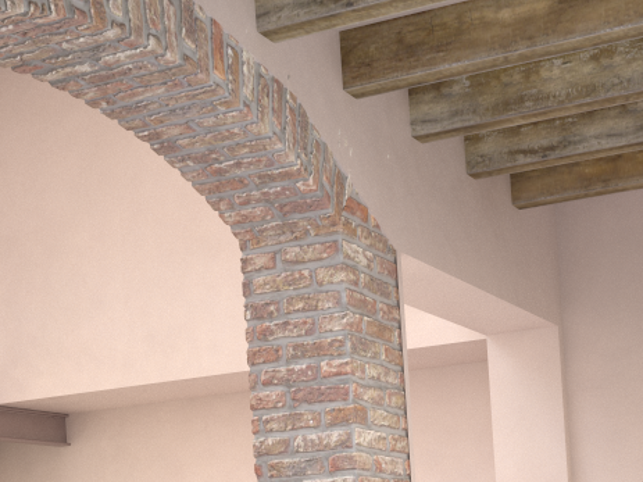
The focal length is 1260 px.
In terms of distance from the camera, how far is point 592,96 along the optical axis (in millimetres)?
4691

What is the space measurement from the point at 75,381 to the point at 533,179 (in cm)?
325

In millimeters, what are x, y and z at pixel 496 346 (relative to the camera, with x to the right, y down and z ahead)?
(873, 508, 6433)

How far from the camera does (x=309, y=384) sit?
14.2ft

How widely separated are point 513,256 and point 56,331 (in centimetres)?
322

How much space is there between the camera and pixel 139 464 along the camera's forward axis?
8.29m

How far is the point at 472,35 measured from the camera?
4359 millimetres

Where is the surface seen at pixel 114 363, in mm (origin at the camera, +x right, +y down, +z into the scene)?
(-1206, 718, 7661)

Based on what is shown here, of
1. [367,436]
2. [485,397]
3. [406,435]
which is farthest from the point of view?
[485,397]

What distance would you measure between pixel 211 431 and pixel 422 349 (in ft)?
6.19

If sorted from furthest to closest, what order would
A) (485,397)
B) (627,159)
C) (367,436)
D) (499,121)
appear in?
(485,397), (627,159), (499,121), (367,436)

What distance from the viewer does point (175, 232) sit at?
300 inches

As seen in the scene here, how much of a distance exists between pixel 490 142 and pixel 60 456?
4.39m

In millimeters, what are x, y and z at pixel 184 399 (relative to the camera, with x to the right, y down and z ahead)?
(-878, 992, 8199)

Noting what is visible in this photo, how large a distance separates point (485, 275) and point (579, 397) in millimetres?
1123

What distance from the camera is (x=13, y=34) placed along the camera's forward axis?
3.41m

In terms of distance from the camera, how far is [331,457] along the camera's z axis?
13.9ft

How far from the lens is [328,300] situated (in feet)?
14.3

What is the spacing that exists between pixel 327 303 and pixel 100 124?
3951 millimetres

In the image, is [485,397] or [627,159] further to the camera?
[485,397]

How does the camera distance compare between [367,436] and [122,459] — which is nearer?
[367,436]

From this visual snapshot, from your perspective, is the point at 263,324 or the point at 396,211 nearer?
the point at 263,324

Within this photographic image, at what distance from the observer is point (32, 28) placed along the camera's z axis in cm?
339
